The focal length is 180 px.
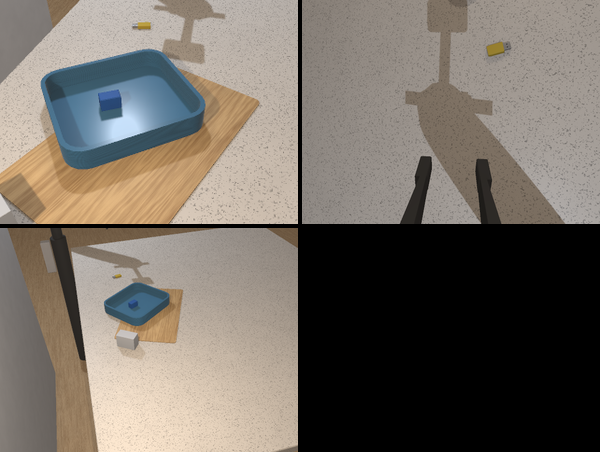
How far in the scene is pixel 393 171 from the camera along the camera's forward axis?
0.347m

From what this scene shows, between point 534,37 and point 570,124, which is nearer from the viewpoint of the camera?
point 570,124

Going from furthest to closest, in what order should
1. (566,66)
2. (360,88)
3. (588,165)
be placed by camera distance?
(360,88), (566,66), (588,165)

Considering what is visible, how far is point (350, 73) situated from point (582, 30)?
1.465 ft

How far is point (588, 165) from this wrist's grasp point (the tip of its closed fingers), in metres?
0.231

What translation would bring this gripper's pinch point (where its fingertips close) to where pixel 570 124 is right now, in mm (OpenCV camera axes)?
(179, -25, 126)

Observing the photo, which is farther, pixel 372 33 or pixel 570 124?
pixel 372 33

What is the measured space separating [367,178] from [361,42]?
0.290 meters

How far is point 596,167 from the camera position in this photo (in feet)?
0.865

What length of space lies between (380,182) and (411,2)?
368 millimetres

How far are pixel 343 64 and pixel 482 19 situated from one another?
313 mm

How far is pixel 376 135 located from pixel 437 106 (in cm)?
13.9

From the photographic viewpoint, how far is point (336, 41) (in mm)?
427

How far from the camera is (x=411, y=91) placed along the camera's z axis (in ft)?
1.176

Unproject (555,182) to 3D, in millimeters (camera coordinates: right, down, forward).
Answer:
(157, 105, 275)

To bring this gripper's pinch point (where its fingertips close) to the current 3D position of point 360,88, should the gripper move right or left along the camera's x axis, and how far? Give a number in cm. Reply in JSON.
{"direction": "left", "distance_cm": 19.4}

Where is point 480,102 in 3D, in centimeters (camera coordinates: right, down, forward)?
(5.1, -1.7, 32.0)

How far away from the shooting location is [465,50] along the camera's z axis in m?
0.339

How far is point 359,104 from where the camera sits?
387mm

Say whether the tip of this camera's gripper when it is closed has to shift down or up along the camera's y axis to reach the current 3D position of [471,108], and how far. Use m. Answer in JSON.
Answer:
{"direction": "up", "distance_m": 0.049}

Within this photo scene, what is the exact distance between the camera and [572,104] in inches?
11.09

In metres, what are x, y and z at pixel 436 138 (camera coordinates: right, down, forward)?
(-0.027, 0.048, 0.333)

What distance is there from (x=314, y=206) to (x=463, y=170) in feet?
1.083

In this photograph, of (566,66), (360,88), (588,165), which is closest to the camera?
(588,165)

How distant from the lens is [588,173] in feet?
0.869

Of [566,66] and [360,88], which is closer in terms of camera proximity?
[566,66]

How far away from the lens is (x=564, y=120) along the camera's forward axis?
0.282 m
